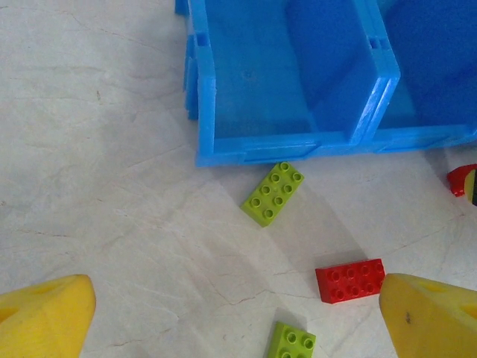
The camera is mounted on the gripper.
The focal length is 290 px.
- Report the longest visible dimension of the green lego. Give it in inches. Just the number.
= 2.5
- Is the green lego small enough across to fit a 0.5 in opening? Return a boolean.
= False
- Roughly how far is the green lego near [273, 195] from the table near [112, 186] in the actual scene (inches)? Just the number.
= 6.0
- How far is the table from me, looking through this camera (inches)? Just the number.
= 10.7
